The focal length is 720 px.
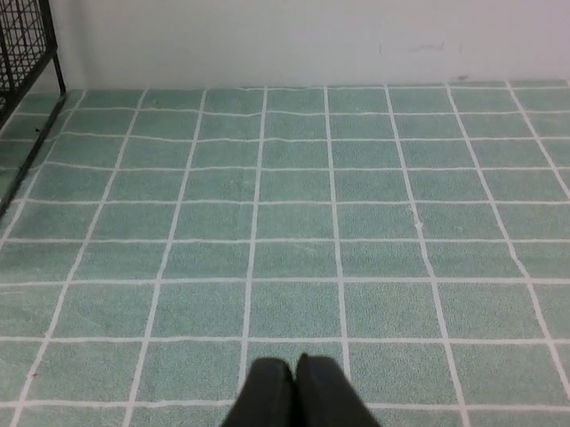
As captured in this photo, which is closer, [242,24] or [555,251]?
[555,251]

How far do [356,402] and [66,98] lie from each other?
51.9 centimetres

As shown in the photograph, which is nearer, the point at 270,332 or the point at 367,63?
the point at 270,332

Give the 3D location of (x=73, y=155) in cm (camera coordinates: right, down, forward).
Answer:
(-14.5, -4.0, 49.1)

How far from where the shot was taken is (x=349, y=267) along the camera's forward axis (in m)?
0.384

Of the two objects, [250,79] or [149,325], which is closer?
[149,325]

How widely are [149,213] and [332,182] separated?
0.382 feet

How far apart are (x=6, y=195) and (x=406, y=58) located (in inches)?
12.30

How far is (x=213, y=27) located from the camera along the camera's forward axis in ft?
1.802

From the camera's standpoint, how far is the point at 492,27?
0.546 metres

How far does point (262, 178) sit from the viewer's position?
0.462 m

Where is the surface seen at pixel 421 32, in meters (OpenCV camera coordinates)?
(0.104, -0.137, 0.550)

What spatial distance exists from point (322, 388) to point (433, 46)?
19.41 inches

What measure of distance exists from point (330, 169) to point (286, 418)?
383 millimetres

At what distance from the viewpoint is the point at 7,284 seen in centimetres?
37.4

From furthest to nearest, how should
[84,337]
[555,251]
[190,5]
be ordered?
[190,5], [555,251], [84,337]

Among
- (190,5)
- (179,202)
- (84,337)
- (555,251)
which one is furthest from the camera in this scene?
(190,5)

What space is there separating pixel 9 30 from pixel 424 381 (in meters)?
0.361

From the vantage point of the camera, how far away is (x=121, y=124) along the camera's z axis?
0.530 m

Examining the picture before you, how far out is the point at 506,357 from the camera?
32.7cm

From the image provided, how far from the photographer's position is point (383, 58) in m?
0.562

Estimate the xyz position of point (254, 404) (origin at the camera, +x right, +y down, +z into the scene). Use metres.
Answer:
(-0.004, 0.026, 0.096)

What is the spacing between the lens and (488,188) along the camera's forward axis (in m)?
0.447
